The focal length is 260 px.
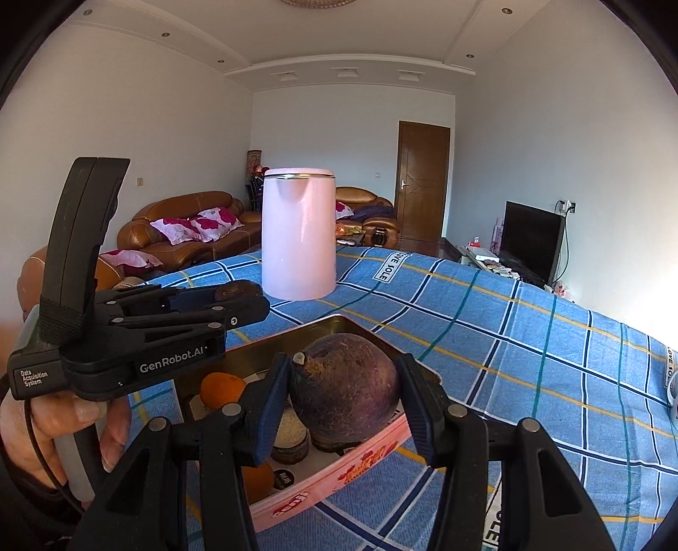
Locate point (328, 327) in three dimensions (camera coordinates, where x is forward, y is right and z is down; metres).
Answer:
(0.301, -0.016, 0.042)

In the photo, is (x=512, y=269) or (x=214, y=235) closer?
(x=512, y=269)

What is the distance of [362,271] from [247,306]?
0.361 meters

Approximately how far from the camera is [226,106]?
9.938 feet

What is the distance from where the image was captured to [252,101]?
355.9 cm

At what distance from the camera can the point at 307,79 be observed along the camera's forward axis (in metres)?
3.237

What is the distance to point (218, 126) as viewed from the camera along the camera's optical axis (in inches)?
117.75

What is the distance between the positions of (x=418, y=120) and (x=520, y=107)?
2.368 meters

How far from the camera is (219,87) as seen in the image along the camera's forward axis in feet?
8.846

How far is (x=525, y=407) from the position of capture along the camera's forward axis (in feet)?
0.692

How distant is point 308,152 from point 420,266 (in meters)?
4.177

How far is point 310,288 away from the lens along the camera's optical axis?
432 millimetres

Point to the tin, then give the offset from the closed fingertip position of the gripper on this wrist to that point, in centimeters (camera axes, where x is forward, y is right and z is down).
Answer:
(322,488), offset (0.4, -1.4, 9.0)

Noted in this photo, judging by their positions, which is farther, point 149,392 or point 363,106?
point 363,106

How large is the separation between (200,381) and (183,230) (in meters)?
2.248

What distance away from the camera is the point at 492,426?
0.212ft

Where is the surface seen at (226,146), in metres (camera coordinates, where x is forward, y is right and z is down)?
(3.327, -1.810, -2.289)

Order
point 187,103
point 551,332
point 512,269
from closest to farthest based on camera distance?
point 551,332
point 512,269
point 187,103
